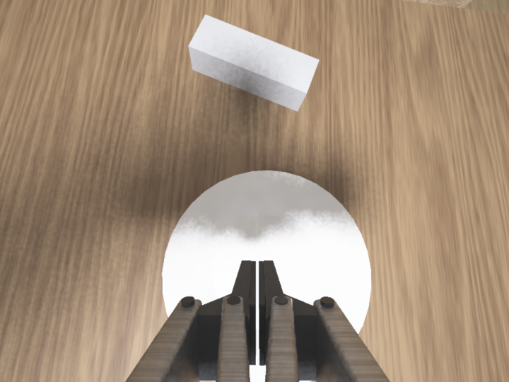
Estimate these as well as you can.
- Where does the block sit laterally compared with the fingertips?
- Left 0.4 centimetres.
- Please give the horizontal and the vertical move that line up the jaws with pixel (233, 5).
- Left 2.2 centimetres, then up 20.0 centimetres.
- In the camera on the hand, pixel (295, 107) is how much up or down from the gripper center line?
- Up 10.2 centimetres.
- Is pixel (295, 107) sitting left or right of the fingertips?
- Right.
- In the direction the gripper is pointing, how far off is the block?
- Around 9.2 centimetres.
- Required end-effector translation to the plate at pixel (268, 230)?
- Right 0.9 centimetres, then up 0.6 centimetres, then forward 7.0 centimetres.
